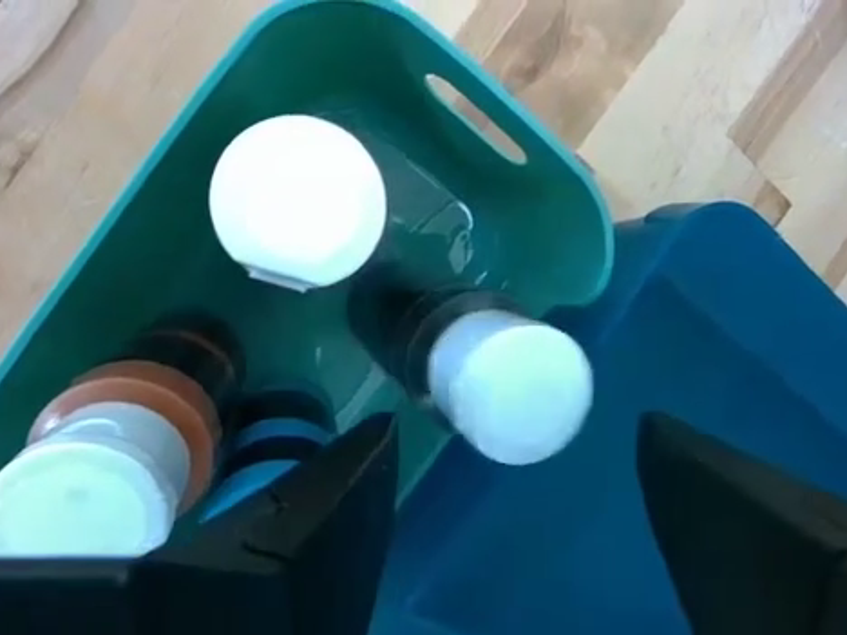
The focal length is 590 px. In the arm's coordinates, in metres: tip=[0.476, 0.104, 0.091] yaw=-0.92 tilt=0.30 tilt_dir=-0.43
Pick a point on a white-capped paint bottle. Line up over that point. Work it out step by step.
White-capped paint bottle: at (505, 384)
Going straight down, the gripper lands at: (422, 328)
Offset right in the image ≈ -0.004 m
Offset up in the image ≈ 0.011 m (measured in the arm's xy plane; from this camera angle, the point appears below the landing spot)
Image right, in the arm's axes = (cos(yaw), sin(yaw)) = (cos(-0.92), sin(-0.92)) = (0.606, -0.796)
Image up, in the arm's axes = (-sin(yaw), cos(yaw)) = (0.796, 0.606)
Move = offset right × image right + offset up × image up = -0.004 × (0.606, -0.796) + 0.011 × (0.796, 0.606) = (0.006, 0.010) m
New position = tip + move = (0.476, 0.104) + (0.006, 0.010) = (0.482, 0.114) m
Distance to move = √(0.006² + 0.010²) = 0.012 m
Already lined up (within 0.02 m)? 0.012 < 0.02, so yes
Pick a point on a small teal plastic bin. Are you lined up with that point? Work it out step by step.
Small teal plastic bin: at (529, 216)
Going straight down, the gripper lands at: (422, 328)
Offset right in the image ≈ 0.029 m
Offset up in the image ≈ 0.040 m
Image right, in the arm's axes = (cos(yaw), sin(yaw)) = (cos(-0.92), sin(-0.92)) = (0.606, -0.796)
Image up, in the arm's axes = (-sin(yaw), cos(yaw)) = (0.796, 0.606)
Move = offset right × image right + offset up × image up = 0.029 × (0.606, -0.796) + 0.040 × (0.796, 0.606) = (0.049, 0.001) m
New position = tip + move = (0.476, 0.104) + (0.049, 0.001) = (0.525, 0.105) m
Distance to move = √(0.049² + 0.001²) = 0.049 m
Lined up (within 0.02 m)? 0.049 ≥ 0.02, so no
